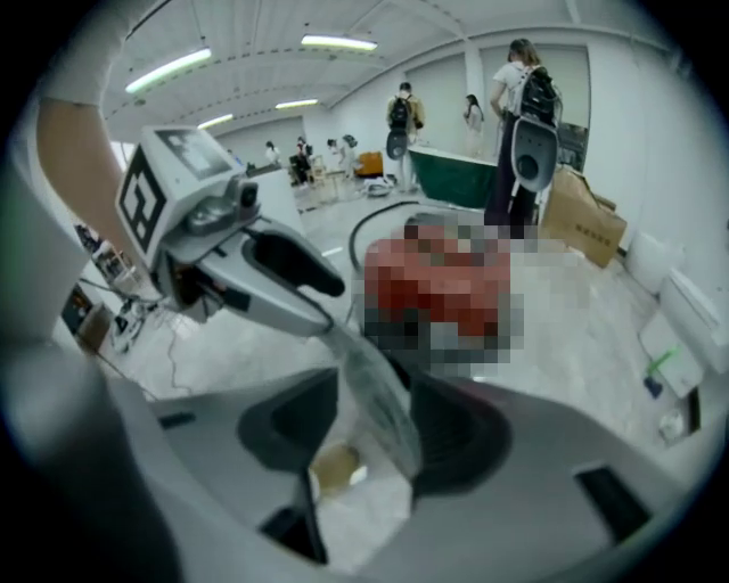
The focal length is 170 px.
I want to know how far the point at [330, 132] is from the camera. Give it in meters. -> 4.704 m.
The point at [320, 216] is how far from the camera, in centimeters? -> 188.5 cm.
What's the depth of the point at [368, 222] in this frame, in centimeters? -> 153.3 cm.
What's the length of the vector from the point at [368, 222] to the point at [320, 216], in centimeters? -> 70.1 cm.
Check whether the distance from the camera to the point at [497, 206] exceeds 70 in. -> Nope.
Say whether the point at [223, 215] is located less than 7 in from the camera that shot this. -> Yep.
